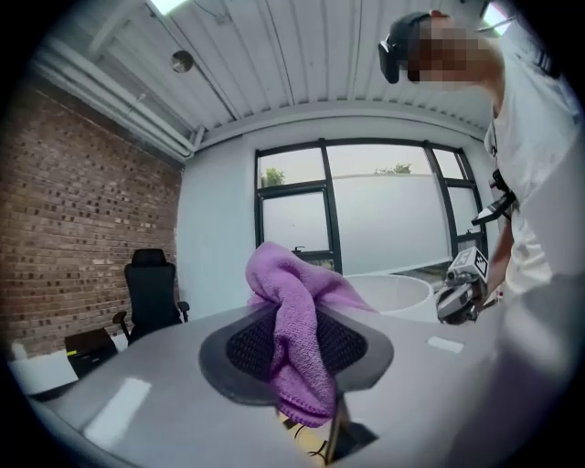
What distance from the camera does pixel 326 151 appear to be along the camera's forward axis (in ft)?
5.32

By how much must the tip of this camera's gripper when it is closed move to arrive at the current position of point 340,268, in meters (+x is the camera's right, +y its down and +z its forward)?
(0.517, 0.331, 1.331)

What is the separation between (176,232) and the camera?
1.59 metres

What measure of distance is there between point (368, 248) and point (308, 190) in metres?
0.98

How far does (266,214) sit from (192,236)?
1002 millimetres

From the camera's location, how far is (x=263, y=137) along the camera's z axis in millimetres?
1578

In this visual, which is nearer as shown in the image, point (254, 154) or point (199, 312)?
point (199, 312)

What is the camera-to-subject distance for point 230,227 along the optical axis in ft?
4.74

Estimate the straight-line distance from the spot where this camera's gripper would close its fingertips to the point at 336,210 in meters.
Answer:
1.56

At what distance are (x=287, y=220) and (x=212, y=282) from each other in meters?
1.15

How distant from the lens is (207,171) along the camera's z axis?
1620mm

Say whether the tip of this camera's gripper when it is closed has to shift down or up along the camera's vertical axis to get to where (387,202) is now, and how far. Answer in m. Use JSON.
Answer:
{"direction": "up", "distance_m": 0.427}

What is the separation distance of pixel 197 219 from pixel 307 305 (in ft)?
6.24

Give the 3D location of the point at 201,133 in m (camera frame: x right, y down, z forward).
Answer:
(-1.283, -1.405, 1.486)

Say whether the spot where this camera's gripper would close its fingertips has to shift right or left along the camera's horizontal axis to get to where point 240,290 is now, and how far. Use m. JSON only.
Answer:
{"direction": "left", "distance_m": 0.551}

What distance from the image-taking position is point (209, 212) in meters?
1.52

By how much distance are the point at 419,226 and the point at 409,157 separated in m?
0.98

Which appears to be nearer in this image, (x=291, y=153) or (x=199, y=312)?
(x=199, y=312)

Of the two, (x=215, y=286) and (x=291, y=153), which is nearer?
(x=215, y=286)

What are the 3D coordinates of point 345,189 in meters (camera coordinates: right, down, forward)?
(0.634, -0.527, 1.566)

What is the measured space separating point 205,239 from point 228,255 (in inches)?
15.86

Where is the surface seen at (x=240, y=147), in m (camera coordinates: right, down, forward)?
(-0.671, -1.116, 1.566)

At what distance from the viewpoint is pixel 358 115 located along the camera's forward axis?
1.32m

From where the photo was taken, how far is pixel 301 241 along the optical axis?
1.61 m

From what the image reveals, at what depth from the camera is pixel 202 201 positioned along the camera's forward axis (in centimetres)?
156.7
